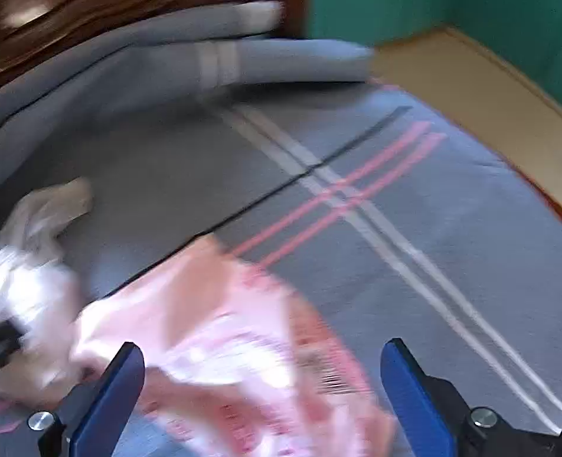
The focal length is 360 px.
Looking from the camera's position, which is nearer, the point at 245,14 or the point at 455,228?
the point at 455,228

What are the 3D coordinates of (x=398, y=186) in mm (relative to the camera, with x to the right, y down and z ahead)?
(75, -27, 221)

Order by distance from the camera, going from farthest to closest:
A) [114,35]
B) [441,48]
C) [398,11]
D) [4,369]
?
[441,48], [398,11], [114,35], [4,369]

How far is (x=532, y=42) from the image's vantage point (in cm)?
96.4

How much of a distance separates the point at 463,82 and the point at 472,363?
45.96 inches

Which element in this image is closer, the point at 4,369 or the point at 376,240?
the point at 4,369

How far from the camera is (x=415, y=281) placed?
0.19 metres

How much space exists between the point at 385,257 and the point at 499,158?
5.22 inches

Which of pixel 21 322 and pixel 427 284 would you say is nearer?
pixel 21 322

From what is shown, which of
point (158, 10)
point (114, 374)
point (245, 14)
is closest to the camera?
point (114, 374)

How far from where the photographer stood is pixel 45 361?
0.13 metres

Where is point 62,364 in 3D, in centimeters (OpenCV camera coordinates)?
(-9.9, 6.0, 13.4)

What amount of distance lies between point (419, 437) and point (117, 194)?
21.0 centimetres

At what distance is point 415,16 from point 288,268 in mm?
1216

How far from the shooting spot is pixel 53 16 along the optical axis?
6.35 inches

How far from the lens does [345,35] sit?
909mm

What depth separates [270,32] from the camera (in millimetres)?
252

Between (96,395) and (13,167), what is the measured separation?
0.17 meters

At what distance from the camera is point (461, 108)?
0.97 m

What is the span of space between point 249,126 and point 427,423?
0.710ft

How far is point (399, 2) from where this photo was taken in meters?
0.93

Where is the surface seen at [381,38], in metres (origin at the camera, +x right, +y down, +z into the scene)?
(0.321, -0.608, 1.014)

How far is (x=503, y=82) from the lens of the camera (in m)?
1.08
